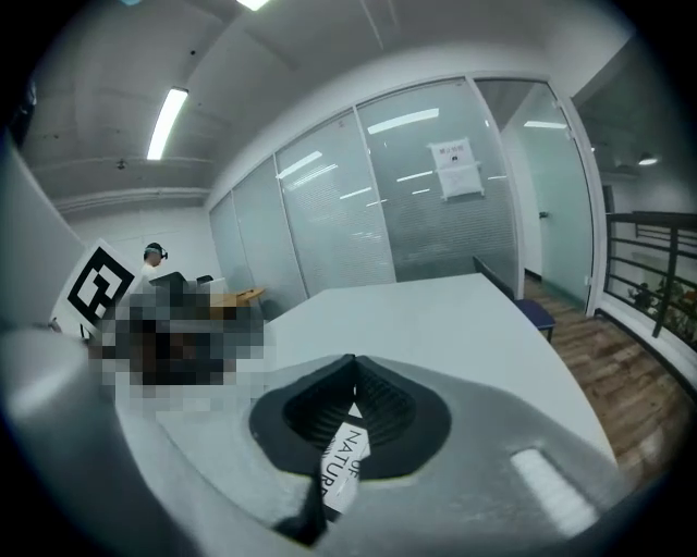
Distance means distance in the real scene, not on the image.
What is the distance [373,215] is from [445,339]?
4.038 feet

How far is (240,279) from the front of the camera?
2.555 metres

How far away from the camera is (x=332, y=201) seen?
1.518m

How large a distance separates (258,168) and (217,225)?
1.566 m

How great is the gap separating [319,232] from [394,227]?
76.4cm

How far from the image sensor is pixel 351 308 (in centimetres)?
73.8

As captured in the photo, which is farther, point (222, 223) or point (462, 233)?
point (222, 223)

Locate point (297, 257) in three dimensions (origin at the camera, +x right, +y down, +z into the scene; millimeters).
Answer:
(-624, -190, 1872)

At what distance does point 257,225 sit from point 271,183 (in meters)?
0.610

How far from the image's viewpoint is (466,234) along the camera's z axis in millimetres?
1137

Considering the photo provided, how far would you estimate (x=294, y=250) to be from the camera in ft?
6.087

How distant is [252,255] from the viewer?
224.0cm

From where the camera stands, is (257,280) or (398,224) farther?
(257,280)

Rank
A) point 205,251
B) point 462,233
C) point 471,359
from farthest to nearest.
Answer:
point 205,251, point 462,233, point 471,359

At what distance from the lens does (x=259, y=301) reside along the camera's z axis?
2.454 meters

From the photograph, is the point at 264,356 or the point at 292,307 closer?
the point at 264,356

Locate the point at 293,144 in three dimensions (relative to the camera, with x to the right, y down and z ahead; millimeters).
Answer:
(-649, -1458, 1519)

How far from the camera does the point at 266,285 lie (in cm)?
226.7

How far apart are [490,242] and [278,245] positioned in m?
2.208

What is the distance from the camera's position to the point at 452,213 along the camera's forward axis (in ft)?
3.748

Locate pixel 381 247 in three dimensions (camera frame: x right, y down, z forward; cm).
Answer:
(27.1, -23.2, 144.1)

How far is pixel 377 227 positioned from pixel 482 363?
1.295 meters

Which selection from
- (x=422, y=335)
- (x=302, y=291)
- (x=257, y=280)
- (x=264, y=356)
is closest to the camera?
(x=422, y=335)
